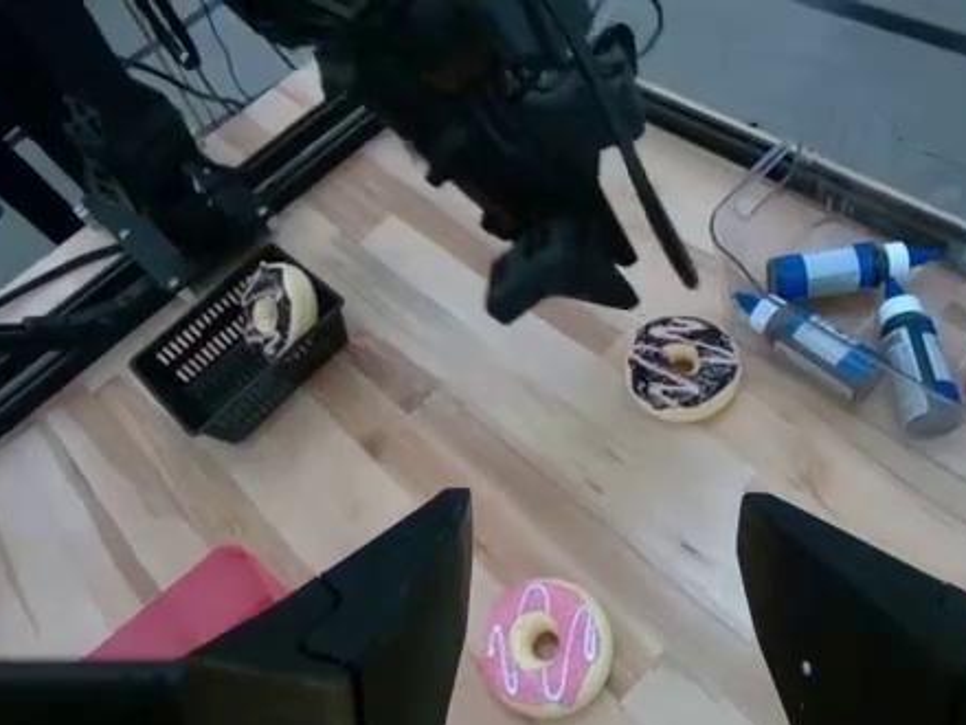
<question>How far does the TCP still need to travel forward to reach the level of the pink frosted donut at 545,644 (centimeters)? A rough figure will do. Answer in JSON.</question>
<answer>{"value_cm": 27}</answer>
